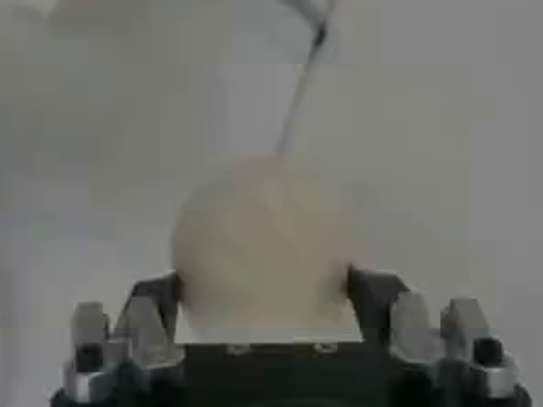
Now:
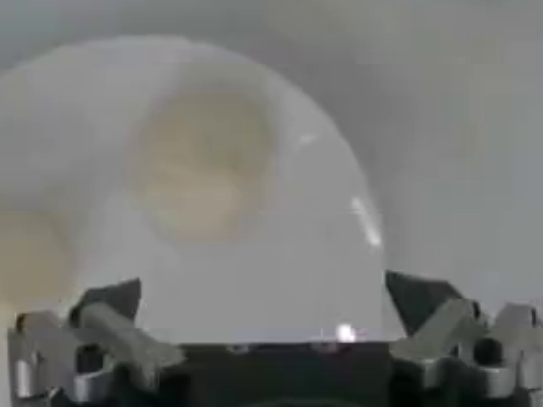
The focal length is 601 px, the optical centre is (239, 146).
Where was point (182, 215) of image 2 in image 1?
out of view
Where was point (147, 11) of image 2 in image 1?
out of view
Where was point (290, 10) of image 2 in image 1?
out of view
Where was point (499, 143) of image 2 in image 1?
[148, 201]
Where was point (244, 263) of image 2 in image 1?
out of view
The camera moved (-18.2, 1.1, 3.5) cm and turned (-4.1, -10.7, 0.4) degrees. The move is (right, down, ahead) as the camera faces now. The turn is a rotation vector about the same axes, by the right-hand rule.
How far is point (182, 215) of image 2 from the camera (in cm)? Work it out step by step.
Same point in image 1: out of view, so can't triangulate
Estimated depth ≈ 35.4 cm
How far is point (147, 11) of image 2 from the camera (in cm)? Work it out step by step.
Same point in image 1: out of view, so can't triangulate
Estimated depth ≈ 34.8 cm
